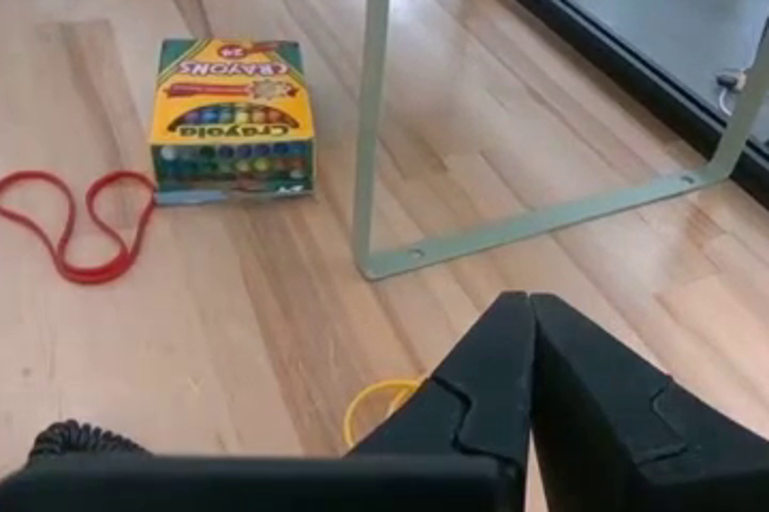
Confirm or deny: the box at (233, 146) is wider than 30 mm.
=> yes
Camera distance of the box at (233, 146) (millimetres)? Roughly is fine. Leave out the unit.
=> 316
